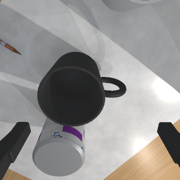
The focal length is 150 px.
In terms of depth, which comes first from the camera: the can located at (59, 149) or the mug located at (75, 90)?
The can.
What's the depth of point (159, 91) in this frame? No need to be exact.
Around 29 centimetres.
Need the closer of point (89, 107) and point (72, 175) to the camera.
Point (89, 107).
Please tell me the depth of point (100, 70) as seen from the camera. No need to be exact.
Around 27 centimetres.
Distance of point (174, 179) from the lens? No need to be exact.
Around 40 centimetres.
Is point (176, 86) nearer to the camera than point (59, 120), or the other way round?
Point (59, 120).
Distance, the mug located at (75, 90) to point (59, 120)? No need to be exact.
Around 9 centimetres.
